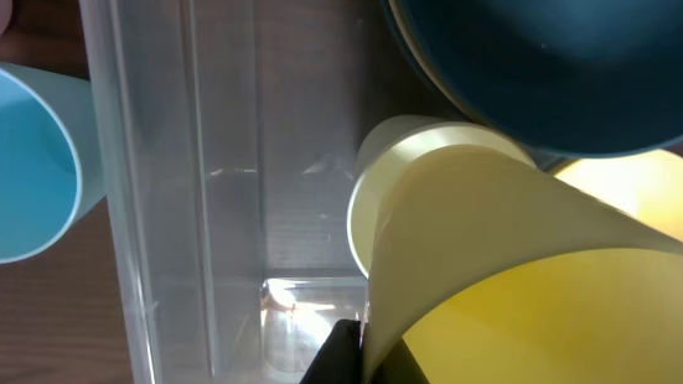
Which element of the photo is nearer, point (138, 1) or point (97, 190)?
point (97, 190)

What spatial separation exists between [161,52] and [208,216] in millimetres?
93

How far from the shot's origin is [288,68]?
0.223m

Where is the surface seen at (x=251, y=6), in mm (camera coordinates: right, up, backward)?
(-47, 97, -213)

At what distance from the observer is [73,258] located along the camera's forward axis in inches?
9.62

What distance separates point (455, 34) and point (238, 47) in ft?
0.375

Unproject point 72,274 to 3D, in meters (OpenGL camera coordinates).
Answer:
(-0.163, -0.050, -0.247)

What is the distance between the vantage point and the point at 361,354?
75 mm

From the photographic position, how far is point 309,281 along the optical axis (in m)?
0.259

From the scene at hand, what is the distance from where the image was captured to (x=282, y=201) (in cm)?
24.3

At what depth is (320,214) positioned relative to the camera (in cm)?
24.7

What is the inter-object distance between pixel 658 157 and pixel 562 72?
67 mm

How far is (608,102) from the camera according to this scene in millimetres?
175

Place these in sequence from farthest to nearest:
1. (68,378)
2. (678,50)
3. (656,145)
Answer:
(68,378), (678,50), (656,145)

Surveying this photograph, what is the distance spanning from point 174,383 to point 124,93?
190mm

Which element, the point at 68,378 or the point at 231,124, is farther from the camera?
the point at 68,378

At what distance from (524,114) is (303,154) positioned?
0.122 meters

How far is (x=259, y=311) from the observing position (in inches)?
10.33

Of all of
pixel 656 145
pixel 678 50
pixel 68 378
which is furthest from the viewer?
pixel 68 378

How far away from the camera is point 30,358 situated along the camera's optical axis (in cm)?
26.1

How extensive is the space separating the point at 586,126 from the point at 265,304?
0.206 m

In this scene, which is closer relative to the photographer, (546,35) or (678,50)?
(678,50)

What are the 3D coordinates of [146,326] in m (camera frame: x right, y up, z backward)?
(-0.125, -0.086, -0.260)
